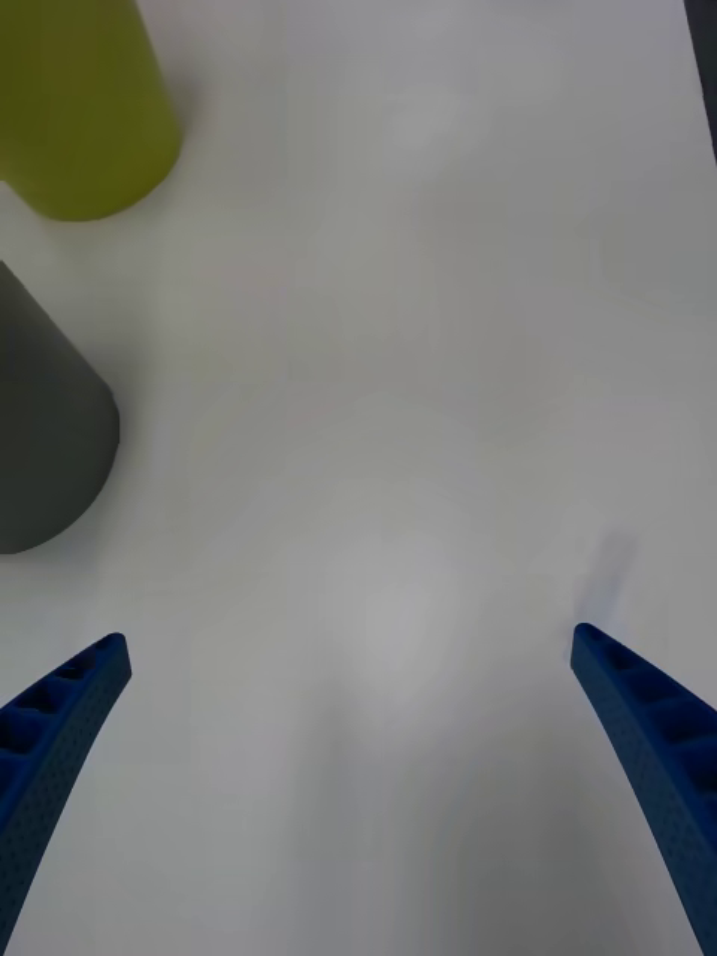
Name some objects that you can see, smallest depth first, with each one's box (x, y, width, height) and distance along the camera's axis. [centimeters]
- dark gray cup: [0, 263, 120, 291], 34.4 cm
- olive green cup: [0, 0, 181, 220], 42.3 cm

